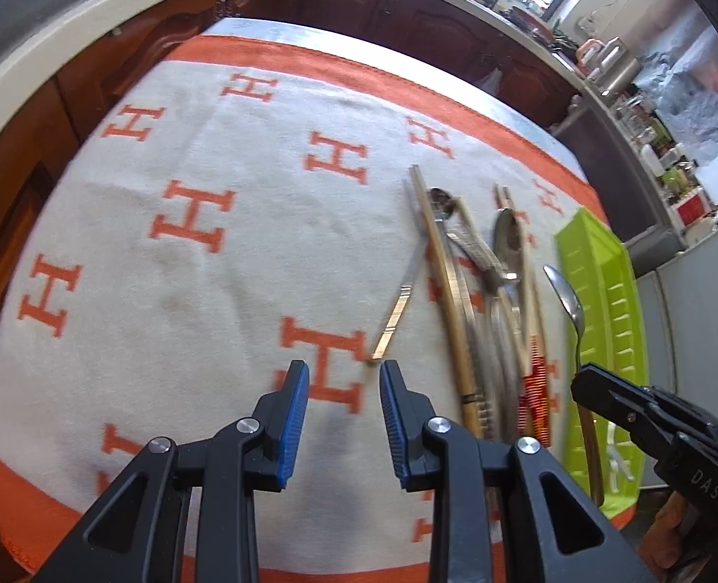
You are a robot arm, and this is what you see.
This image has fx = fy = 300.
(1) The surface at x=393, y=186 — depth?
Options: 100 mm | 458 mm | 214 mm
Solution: 214 mm
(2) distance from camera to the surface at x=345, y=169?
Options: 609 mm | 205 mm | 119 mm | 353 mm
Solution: 205 mm
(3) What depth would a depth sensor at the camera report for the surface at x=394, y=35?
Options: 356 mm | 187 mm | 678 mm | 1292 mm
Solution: 678 mm
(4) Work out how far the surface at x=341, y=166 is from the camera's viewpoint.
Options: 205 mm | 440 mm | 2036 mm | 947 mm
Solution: 205 mm
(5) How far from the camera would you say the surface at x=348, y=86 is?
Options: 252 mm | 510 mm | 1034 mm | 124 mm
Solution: 252 mm
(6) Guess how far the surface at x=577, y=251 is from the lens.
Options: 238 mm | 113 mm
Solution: 238 mm
